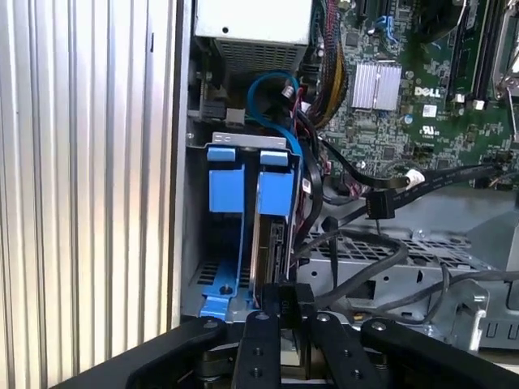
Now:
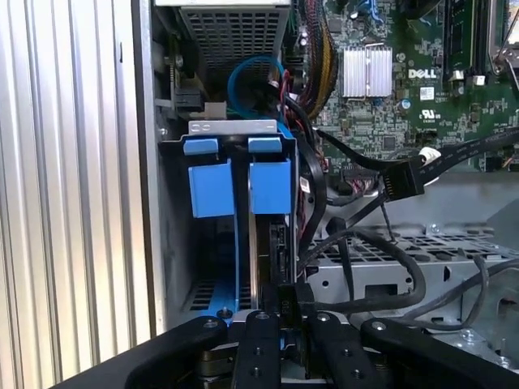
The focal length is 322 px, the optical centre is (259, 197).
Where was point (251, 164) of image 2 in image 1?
[261, 173]
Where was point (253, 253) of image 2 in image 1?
[255, 243]
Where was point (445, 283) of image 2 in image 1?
[417, 284]
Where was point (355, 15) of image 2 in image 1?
[372, 31]
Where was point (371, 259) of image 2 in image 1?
[356, 257]
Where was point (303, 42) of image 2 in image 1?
[320, 53]
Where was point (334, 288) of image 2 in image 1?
[321, 278]
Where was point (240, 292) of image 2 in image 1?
[241, 273]
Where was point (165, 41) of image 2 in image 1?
[198, 58]
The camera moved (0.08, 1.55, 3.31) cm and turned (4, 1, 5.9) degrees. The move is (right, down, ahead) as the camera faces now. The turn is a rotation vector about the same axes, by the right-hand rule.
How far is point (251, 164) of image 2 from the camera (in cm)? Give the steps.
In image 1: (261, 173)
Lens distortion: small
With the camera's turn undone = (261, 173) rotated by (-4, -1, -5.9) degrees = (254, 196)
Shift in y = 196 - 164 = 32 px
Pixels from centre = 196 - 197 = -1 px
Depth = (focal length * move down - pixels from centre * move ahead) / shift = (322 * 1.55 - (-1) * 3.31) / 32 = (499.1 - (-3.31)) / 32 = 502.41 / 32 = 15.7 cm
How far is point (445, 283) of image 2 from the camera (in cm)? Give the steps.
In image 1: (417, 284)
Lens distortion: small
With the camera's turn undone = (417, 284) rotated by (-4, -1, -5.9) degrees = (422, 291)
Shift in x = 422 - 445 = -23 px
Pixels from centre = 422 - 259 = 163 px
Depth = (focal length * move right - pixels from centre * move ahead) / shift = (322 * 0.08 - 163 * 3.31) / (-23) = (25.76 - 539.53) / (-23) = -513.77 / (-23) = 22.3 cm
